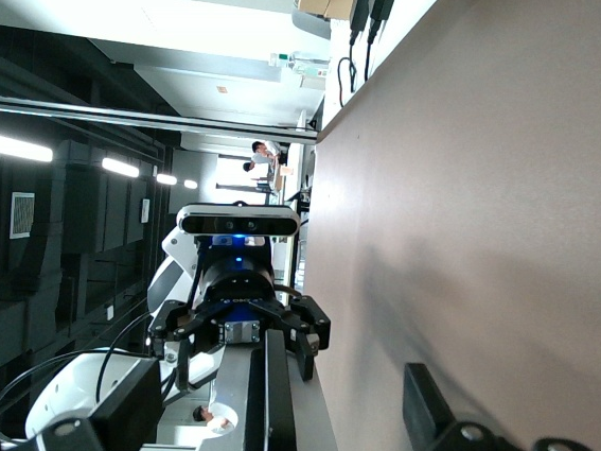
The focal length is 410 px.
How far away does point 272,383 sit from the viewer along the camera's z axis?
0.660 ft

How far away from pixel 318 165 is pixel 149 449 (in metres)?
1.149

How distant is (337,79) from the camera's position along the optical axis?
114.4cm

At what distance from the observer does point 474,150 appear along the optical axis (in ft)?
1.052

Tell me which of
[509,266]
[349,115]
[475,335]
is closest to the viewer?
[509,266]

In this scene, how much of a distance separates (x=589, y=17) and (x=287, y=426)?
0.829 feet

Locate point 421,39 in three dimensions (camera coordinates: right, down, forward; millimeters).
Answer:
(141, -216, 469)

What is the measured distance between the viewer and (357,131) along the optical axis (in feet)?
2.592

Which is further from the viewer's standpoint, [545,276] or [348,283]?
[348,283]

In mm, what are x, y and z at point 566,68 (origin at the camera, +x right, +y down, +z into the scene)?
(150, -88, 223)

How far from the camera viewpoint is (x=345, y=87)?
0.998 metres

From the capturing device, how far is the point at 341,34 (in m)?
1.126

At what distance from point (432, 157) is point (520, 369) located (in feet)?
0.736

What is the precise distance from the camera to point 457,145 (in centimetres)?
35.2

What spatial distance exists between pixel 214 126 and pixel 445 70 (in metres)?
1.049

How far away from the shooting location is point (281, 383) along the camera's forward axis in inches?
7.93

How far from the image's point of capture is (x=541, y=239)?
0.232 metres

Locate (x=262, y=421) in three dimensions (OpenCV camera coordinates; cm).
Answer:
(-1.9, 9.7, 20.4)

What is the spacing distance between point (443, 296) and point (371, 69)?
0.505 metres

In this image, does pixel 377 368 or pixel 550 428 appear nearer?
pixel 550 428

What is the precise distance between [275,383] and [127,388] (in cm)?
8.6

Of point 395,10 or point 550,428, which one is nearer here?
point 550,428

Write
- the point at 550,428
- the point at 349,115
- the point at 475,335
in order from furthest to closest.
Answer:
the point at 349,115
the point at 475,335
the point at 550,428
